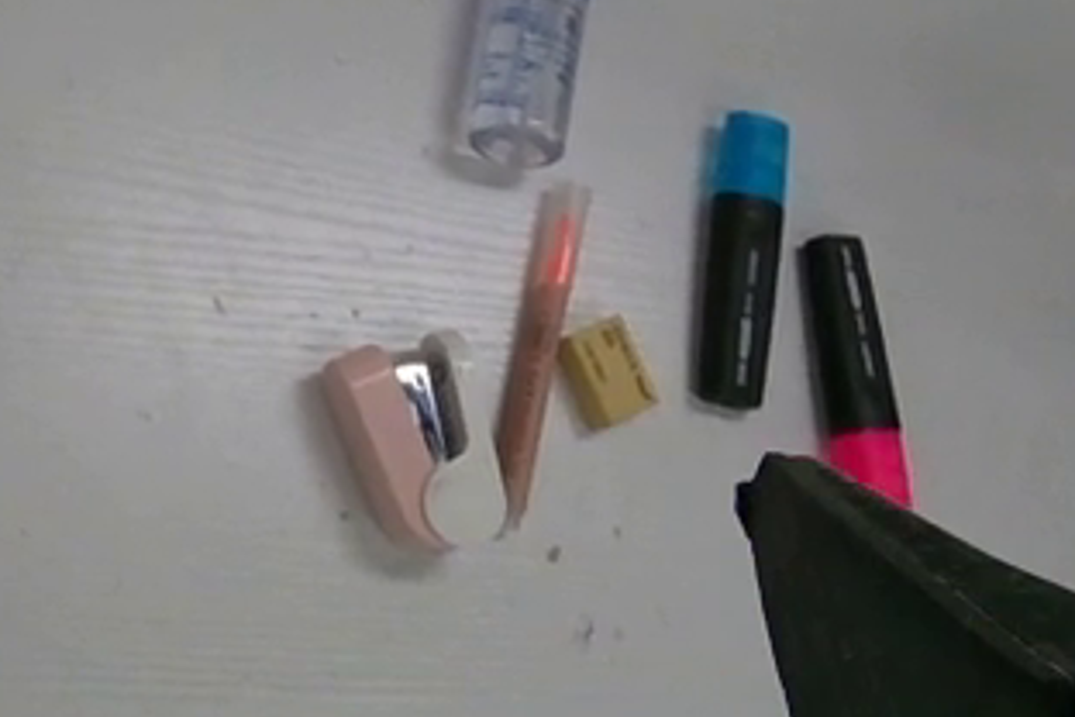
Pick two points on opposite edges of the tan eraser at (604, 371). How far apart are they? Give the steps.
Actual span ≈ 3.3 cm
Endpoints: (585, 326), (625, 421)
Apparent span = √((625 - 585)² + (421 - 326)²) = 103 px
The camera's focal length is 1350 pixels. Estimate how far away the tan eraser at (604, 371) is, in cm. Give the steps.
Depth = focal length × actual span / apparent span = 1350 × 3.3 / 103 = 43.3 cm
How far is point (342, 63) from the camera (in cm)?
43.4
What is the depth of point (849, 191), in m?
0.50
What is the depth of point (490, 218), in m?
0.44
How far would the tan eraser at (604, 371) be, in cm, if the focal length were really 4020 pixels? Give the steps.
Depth = focal length × actual span / apparent span = 4020 × 3.3 / 103 = 128.8 cm
